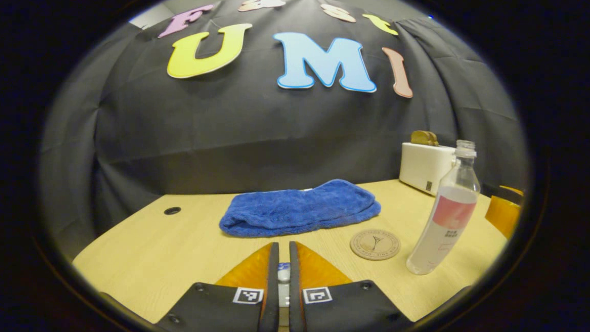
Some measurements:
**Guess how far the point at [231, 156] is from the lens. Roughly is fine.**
I'd say 51 cm.

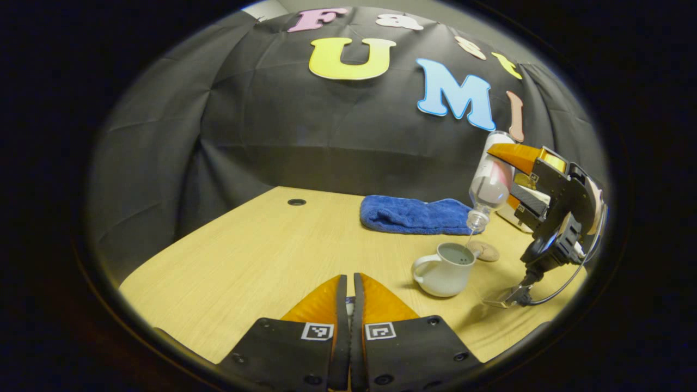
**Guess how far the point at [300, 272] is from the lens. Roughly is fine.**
I'd say 23 cm.

